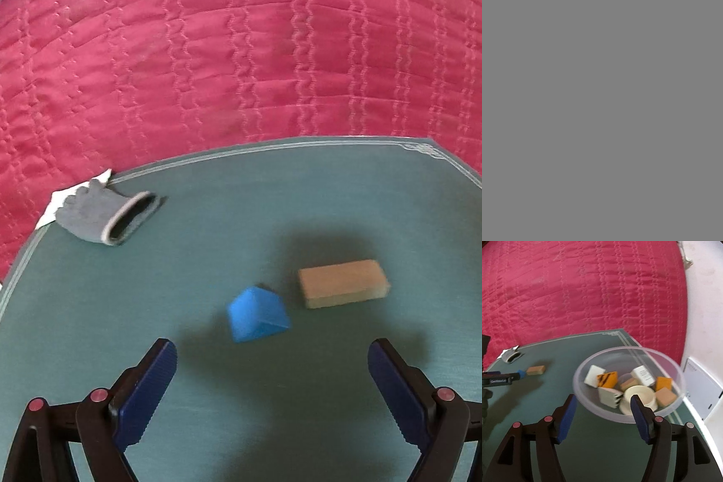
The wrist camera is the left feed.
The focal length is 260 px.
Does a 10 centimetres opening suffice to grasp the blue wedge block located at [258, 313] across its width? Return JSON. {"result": true}
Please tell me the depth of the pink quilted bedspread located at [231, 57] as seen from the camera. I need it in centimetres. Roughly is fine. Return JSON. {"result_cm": 31}
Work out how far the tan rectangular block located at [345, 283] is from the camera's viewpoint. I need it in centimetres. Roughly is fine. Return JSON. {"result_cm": 17}
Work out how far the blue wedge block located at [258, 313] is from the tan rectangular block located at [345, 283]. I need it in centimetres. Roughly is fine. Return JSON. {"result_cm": 6}
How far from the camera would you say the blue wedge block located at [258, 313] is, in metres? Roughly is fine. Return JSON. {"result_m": 0.16}
